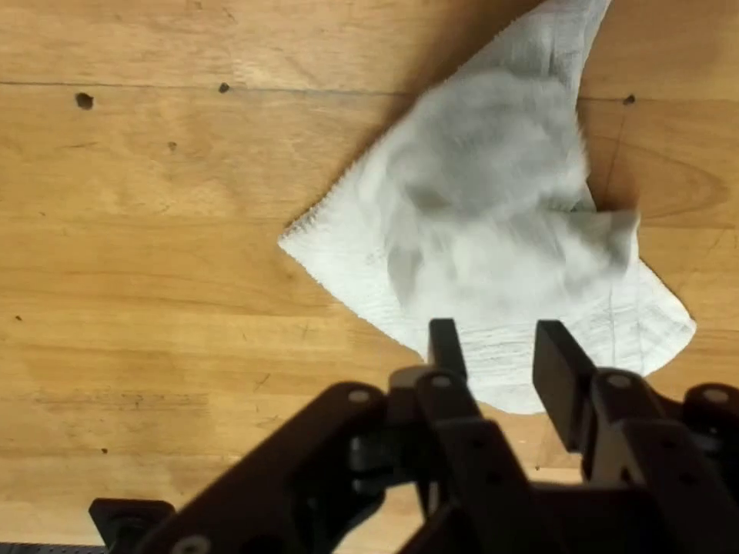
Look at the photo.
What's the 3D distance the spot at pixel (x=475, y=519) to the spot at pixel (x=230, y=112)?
Approx. 0.273 meters.
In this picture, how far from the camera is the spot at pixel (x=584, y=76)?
Approx. 0.280 meters.
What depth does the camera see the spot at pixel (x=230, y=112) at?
Approx. 0.305 meters.
